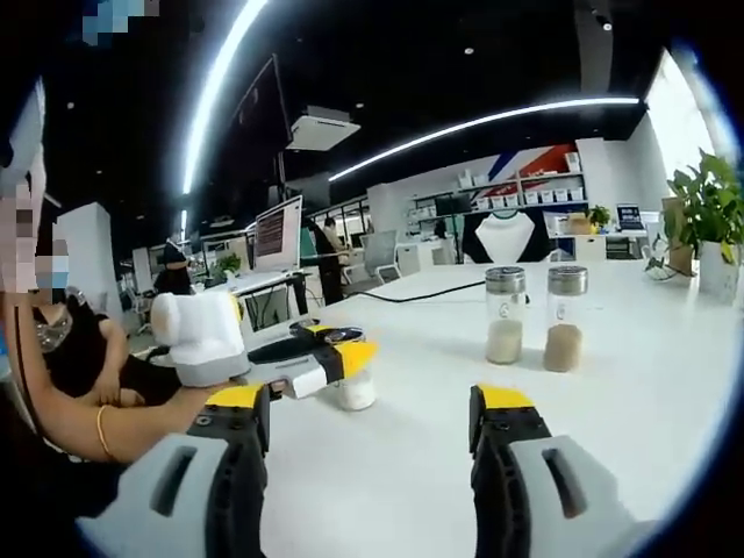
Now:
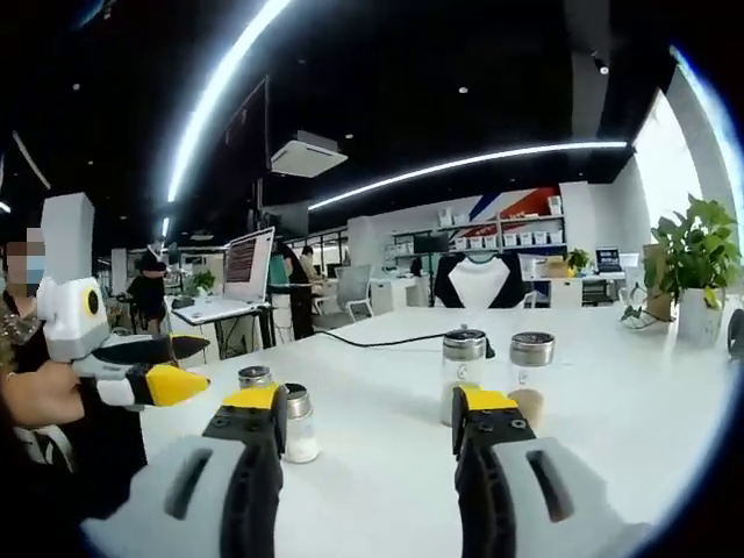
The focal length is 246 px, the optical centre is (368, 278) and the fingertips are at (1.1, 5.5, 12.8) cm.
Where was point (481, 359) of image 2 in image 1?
[522, 296]
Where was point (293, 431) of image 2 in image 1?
[352, 376]
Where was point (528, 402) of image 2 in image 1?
[567, 337]
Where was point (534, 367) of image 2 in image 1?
[570, 297]
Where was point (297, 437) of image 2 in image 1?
[355, 382]
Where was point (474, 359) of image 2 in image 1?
[515, 294]
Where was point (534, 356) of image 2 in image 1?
[570, 285]
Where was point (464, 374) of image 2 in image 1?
[506, 313]
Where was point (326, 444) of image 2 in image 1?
[380, 390]
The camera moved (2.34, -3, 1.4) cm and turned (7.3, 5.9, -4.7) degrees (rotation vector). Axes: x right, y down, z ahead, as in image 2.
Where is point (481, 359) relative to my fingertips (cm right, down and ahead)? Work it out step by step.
Match in image 1: (522, 296)
Lens distortion: too large to triangulate
Depth by eye ≈ 25.6 cm
Right of the camera ≈ 13.3 cm
Down from the camera ≈ 9.7 cm
Offset = (right, down, depth) - fingertips = (13.3, 9.7, 25.6) - (1.1, 5.5, 12.8) = (12.2, 4.2, 12.8) cm
Between the fingers? no
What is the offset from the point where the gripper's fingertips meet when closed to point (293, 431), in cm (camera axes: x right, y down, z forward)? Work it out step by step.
Match in image 1: (352, 376)
Lens distortion: too large to triangulate
Depth by eye ≈ 20.2 cm
Right of the camera ≈ -7.5 cm
Down from the camera ≈ 15.4 cm
Offset = (right, down, depth) - fingertips = (-7.5, 15.4, 20.2) - (1.1, 5.5, 12.8) = (-8.6, 9.9, 7.4) cm
Between the fingers? no
